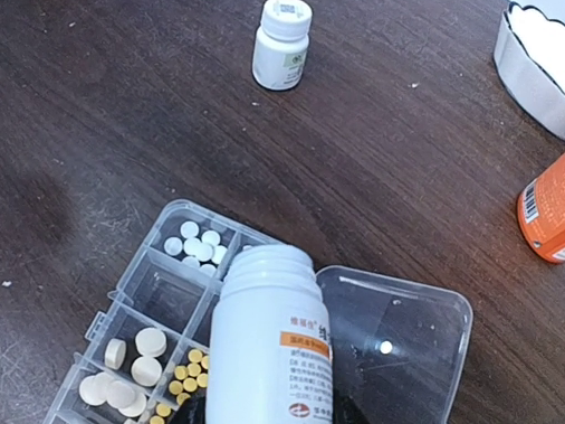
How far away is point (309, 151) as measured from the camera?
19.9 cm

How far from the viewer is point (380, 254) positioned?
6.96 inches

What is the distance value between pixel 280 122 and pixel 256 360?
15.0 centimetres

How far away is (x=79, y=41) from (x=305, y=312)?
24.1cm

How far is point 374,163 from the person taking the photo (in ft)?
0.662

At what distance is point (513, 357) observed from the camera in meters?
0.160

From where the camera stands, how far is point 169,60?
21.8 centimetres

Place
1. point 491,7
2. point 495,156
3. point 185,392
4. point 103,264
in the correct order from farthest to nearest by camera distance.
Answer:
point 491,7 > point 495,156 > point 103,264 > point 185,392

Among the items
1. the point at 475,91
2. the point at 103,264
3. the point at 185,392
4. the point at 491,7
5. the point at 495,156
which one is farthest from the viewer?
the point at 491,7

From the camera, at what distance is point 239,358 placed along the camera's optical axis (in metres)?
0.082

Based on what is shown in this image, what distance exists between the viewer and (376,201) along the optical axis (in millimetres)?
190

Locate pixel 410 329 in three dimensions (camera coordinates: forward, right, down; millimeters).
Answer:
(161, 59, 53)

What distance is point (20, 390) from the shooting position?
121 mm

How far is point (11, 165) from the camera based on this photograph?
0.169 m

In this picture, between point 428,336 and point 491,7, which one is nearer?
point 428,336

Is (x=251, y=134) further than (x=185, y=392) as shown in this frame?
Yes

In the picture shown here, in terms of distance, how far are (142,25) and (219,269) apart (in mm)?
189

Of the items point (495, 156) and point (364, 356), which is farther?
point (495, 156)

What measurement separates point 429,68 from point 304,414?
10.05 inches

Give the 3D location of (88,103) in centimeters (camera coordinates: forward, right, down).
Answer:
(19.4, -11.2, -6.3)

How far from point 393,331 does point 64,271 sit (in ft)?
0.494

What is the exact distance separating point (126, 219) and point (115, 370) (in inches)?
2.75

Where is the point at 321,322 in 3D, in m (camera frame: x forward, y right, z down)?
(0.093, 0.010, 0.028)
